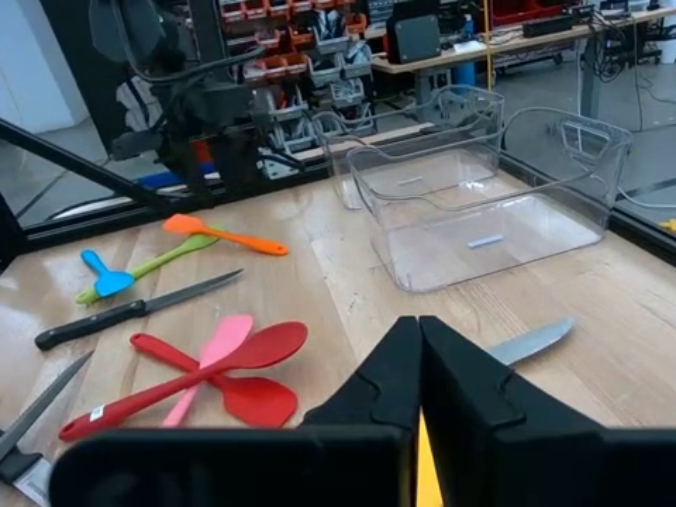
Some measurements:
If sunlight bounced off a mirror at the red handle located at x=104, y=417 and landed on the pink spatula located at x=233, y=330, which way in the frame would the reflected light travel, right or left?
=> Right
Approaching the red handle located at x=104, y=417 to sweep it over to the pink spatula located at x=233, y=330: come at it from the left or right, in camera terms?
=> Left
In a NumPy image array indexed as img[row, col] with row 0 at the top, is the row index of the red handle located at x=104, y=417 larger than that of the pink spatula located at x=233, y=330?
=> Yes
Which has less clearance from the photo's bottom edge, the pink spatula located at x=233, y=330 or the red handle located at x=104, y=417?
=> The red handle
